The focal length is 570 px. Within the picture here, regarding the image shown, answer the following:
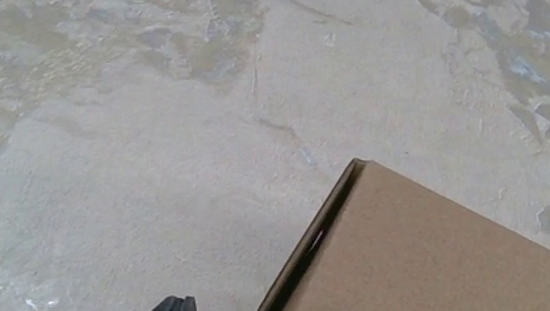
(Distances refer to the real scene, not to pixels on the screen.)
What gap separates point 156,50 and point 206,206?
0.08 metres

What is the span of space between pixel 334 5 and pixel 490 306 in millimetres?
220

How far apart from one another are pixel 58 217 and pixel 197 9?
12.5 centimetres

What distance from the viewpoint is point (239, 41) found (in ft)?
0.89

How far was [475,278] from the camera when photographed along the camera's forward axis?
0.355 ft

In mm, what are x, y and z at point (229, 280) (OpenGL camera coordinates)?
(-16, -45, -200)

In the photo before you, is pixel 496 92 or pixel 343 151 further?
pixel 496 92

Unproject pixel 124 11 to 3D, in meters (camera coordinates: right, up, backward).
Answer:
(-0.069, 0.066, -0.267)

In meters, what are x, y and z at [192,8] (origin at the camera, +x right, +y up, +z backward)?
(-0.039, 0.069, -0.277)

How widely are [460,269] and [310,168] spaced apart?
13.0 centimetres

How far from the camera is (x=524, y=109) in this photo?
28.1 centimetres

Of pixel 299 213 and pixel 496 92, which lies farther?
pixel 496 92

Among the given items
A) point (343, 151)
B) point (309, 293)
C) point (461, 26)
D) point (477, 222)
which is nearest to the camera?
point (309, 293)

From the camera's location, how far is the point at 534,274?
112 millimetres

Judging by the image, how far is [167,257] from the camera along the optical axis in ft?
0.66

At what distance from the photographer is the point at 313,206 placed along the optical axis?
225mm

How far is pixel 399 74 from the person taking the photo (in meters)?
0.28

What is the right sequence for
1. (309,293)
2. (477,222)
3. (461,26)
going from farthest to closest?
(461,26) > (477,222) > (309,293)

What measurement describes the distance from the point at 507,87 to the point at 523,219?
3.07 inches

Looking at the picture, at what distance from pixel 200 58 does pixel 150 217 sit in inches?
3.32

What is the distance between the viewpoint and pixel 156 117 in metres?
0.24

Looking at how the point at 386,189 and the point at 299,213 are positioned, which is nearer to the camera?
the point at 386,189

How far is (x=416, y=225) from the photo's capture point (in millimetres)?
114
